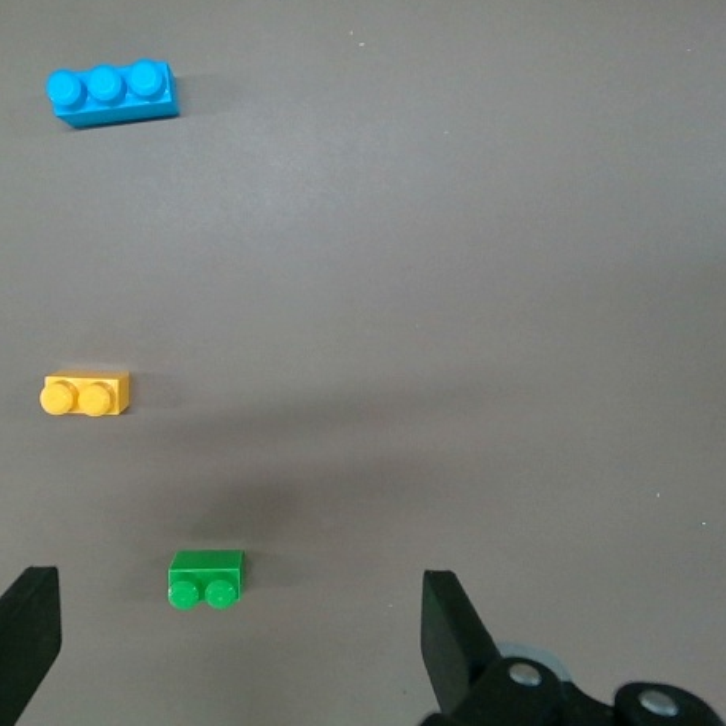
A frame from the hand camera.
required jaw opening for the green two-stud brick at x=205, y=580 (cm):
6.6
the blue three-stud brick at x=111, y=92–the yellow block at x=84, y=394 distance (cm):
24.0
